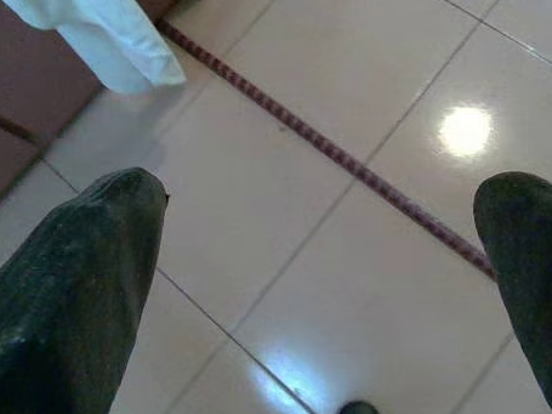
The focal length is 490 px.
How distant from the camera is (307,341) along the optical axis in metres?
0.688

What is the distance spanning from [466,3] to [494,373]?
0.552 m

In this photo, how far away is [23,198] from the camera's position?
2.762 ft

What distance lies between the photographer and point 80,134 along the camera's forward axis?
0.838m

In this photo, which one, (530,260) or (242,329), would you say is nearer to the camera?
(530,260)

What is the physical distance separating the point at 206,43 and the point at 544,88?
540 millimetres

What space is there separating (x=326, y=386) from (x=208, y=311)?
0.196 m

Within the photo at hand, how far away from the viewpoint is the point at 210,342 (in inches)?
28.16

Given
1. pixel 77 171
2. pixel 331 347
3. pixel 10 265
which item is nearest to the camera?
pixel 10 265

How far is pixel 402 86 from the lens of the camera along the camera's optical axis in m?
0.740

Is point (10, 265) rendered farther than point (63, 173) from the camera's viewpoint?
No

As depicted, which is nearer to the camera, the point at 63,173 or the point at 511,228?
the point at 511,228

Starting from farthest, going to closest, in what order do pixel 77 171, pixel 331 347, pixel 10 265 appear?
pixel 77 171, pixel 331 347, pixel 10 265

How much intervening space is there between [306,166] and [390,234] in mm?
160

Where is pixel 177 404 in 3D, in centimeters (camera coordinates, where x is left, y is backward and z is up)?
(13.4, -70.8, -27.2)

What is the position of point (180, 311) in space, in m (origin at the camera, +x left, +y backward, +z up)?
(0.137, -0.732, -0.150)

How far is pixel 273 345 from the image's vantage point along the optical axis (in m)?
0.696

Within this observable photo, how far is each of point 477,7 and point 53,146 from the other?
2.402 ft

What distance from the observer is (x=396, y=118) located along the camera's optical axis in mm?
730

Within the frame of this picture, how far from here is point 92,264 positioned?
0.227ft

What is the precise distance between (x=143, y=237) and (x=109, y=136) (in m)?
0.789

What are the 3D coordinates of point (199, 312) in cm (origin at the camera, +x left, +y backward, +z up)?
(10.9, -72.7, -15.1)

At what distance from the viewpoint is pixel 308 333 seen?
69.0 centimetres
